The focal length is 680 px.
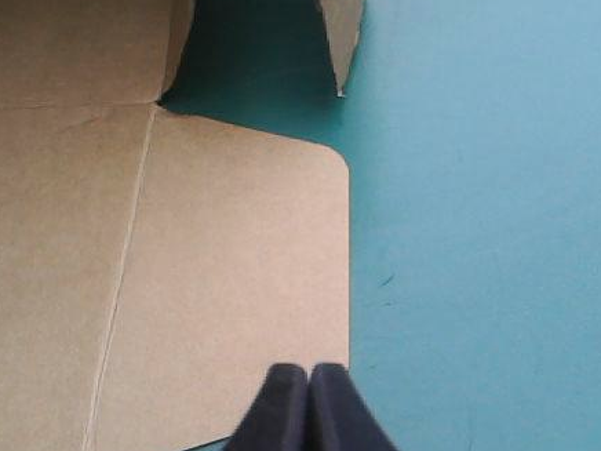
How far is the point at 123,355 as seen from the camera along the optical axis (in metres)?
0.264

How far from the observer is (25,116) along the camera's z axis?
12.90 inches

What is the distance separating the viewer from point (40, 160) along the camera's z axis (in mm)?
314

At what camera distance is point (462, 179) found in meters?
0.295

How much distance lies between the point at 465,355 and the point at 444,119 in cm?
11.3

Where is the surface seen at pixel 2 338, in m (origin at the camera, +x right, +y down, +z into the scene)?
(-0.118, 0.045, 0.271)

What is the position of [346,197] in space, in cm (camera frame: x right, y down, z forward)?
(2.0, -1.2, 29.4)

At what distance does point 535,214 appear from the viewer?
0.931 feet

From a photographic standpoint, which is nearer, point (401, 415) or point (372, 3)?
point (401, 415)

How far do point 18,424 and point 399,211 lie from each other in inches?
6.70

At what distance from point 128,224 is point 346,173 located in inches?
3.83

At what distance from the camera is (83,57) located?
34.5 cm

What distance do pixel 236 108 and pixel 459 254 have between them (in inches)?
4.96

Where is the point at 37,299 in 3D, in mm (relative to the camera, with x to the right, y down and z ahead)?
(-107, 30, 279)

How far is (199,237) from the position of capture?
0.288 meters

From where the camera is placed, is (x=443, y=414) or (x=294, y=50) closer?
(x=443, y=414)

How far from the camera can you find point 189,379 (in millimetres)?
257

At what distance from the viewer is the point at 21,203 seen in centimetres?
30.3

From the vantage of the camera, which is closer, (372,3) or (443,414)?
(443,414)

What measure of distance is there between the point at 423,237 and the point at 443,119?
6.3 centimetres

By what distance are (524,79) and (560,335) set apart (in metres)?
0.127
